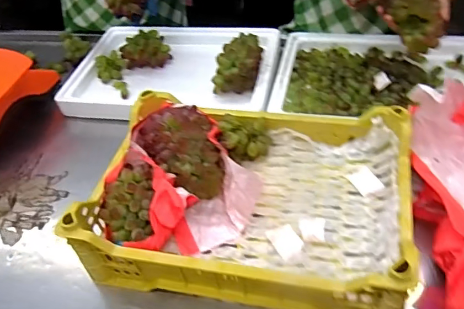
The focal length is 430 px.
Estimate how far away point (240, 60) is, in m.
0.886
